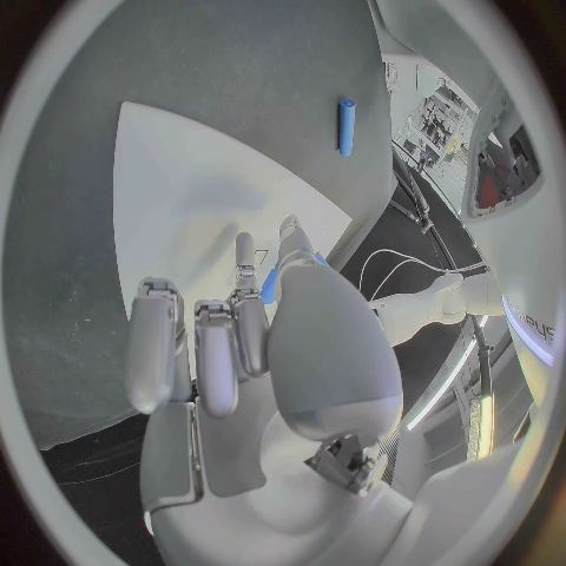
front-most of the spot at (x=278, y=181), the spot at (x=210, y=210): the spot at (x=210, y=210)
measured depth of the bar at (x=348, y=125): 11.7 centimetres
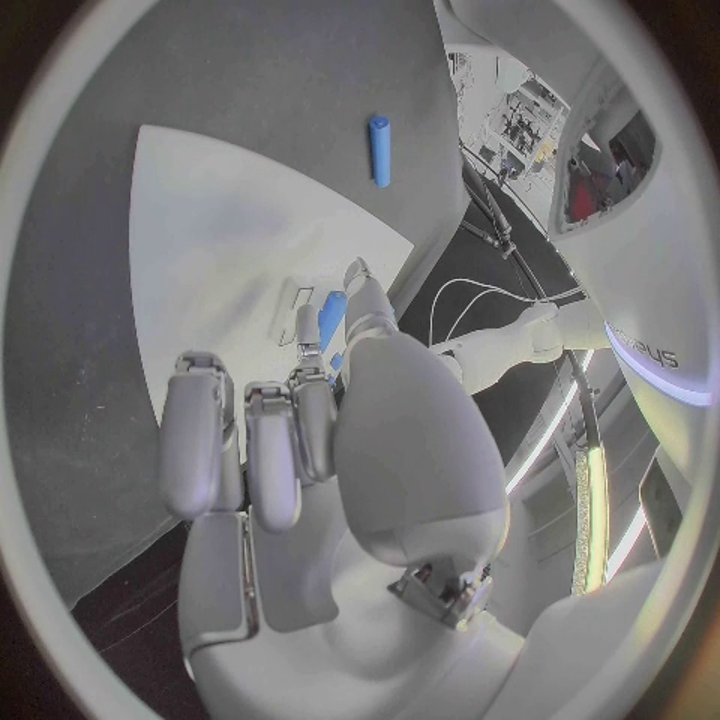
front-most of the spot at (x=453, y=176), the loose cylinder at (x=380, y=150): the loose cylinder at (x=380, y=150)
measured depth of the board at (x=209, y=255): 9.1 centimetres
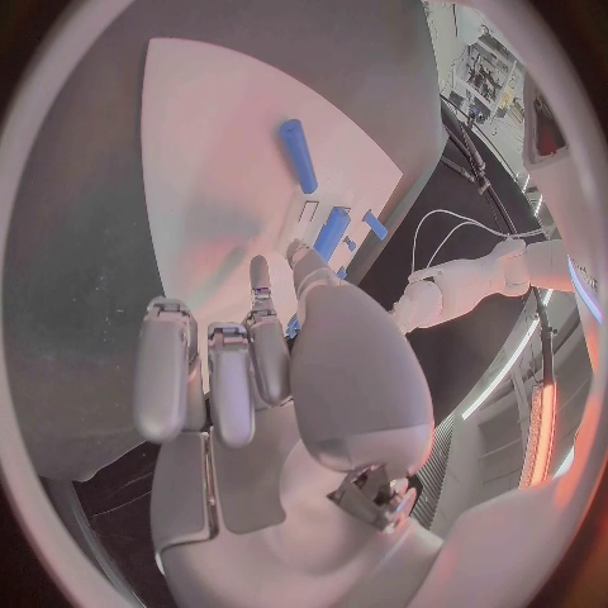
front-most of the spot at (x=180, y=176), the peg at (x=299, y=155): the spot at (x=180, y=176)
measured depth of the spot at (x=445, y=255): 53.1 centimetres
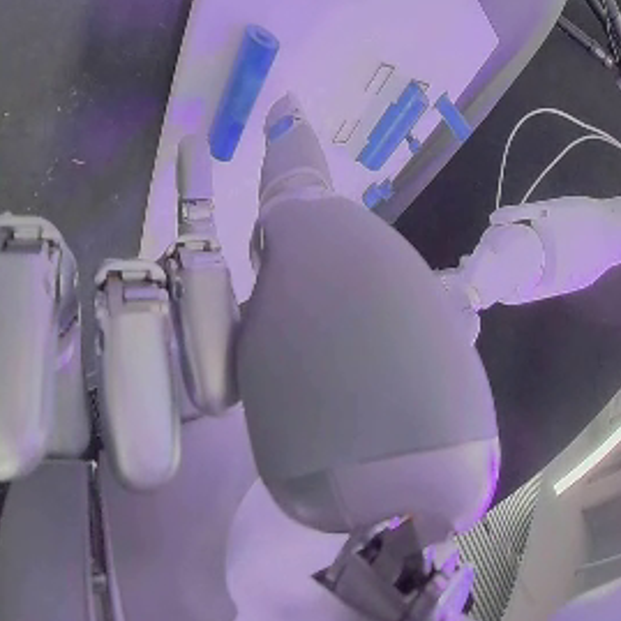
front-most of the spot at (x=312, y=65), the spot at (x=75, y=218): the spot at (x=75, y=218)
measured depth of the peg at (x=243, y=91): 10.5 centimetres
